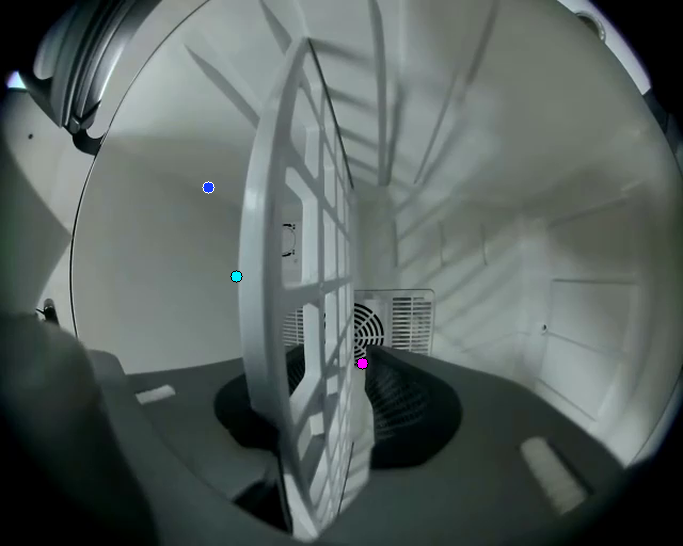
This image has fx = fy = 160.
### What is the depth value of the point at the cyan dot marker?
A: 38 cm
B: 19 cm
B: 19 cm

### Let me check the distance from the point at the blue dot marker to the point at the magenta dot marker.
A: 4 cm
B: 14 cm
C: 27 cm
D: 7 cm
C: 27 cm

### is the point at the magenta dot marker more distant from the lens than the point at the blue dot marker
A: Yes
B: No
A: Yes

